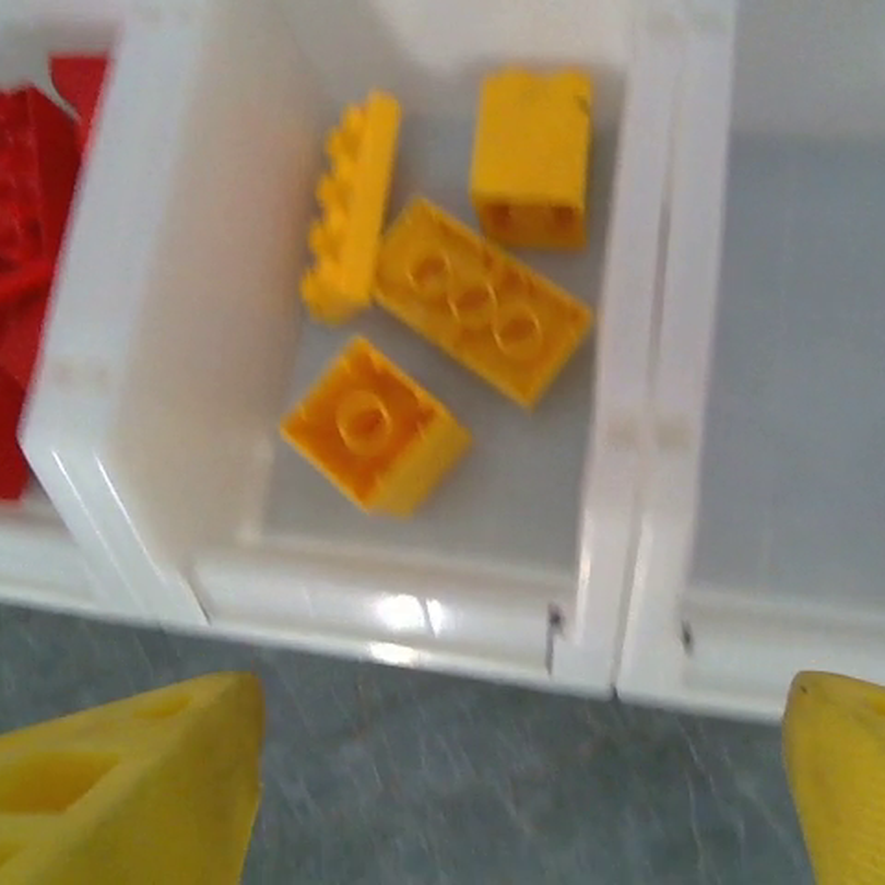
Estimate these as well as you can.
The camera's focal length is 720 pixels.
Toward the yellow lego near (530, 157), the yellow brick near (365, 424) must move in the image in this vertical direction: up.
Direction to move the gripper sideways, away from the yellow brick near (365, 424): right.
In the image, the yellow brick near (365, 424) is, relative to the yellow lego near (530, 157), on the left.
